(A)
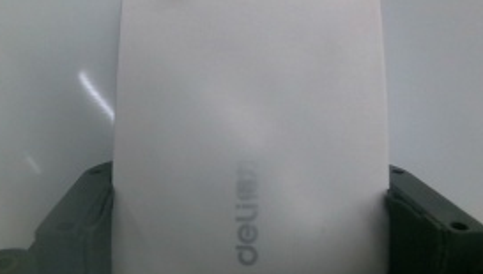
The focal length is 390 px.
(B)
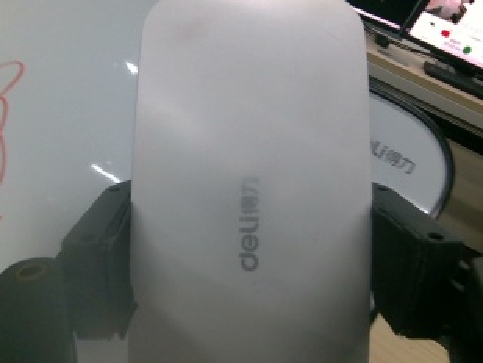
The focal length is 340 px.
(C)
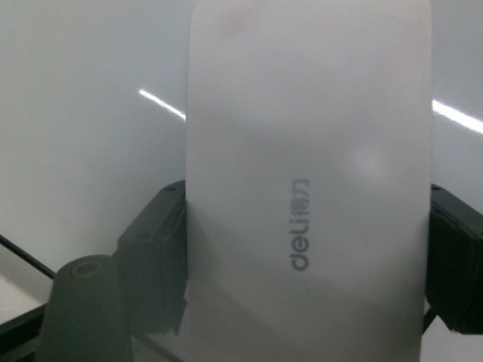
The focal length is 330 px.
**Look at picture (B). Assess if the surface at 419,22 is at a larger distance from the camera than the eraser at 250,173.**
Yes

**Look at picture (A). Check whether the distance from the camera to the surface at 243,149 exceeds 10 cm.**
No

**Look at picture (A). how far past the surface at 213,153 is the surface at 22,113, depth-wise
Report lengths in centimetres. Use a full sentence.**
The front-to-back separation from the surface at 213,153 back to the surface at 22,113 is 2.7 cm.

